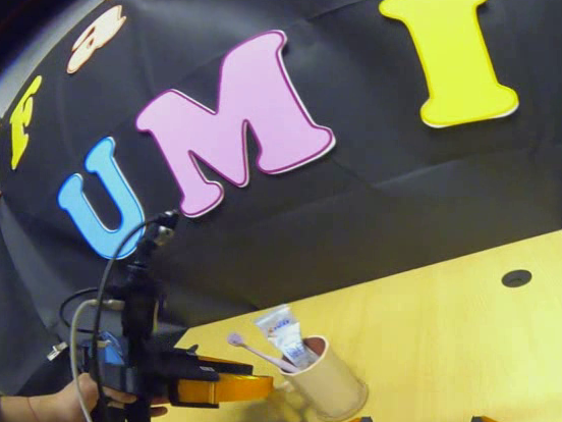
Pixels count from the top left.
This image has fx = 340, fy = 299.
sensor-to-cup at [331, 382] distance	0.346 metres.
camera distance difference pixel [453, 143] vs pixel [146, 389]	0.241 metres.
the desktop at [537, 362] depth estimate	0.259 metres.
